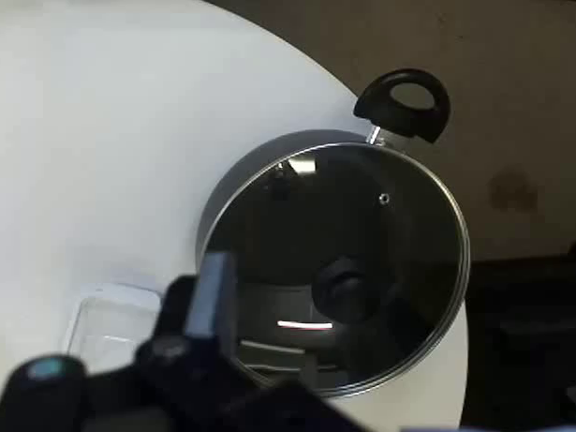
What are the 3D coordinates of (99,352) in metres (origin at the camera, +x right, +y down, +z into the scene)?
(-0.175, 0.127, 0.644)

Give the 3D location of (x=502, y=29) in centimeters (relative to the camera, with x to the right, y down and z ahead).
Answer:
(45.7, -39.8, 145.5)

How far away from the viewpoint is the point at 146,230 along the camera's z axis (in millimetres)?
685

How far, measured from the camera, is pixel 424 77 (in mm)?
577

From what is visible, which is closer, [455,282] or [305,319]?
[455,282]

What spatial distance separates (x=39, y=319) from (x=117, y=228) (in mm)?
123

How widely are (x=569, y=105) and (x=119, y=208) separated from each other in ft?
3.96

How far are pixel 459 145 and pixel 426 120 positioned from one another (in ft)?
3.19

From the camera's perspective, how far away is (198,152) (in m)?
0.67

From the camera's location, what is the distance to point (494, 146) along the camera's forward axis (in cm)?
153.5

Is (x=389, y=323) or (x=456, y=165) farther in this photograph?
(x=456, y=165)

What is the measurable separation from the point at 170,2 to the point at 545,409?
88.7 cm

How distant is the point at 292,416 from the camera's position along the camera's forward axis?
0.09m

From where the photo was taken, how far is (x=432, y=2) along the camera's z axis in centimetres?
140.6

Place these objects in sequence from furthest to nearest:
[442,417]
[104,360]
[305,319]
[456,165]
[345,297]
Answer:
[456,165], [442,417], [305,319], [104,360], [345,297]

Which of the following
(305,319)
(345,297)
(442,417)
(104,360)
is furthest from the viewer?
(442,417)

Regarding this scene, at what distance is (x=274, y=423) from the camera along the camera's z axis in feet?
0.30

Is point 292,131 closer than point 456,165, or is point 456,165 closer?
point 292,131

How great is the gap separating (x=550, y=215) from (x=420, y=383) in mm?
956

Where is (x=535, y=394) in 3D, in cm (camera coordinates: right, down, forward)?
(41.3, 29.9, 115.4)

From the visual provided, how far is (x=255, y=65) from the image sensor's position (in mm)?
654

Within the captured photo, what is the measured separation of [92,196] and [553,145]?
1.21 metres

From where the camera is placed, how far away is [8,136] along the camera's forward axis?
0.63 m
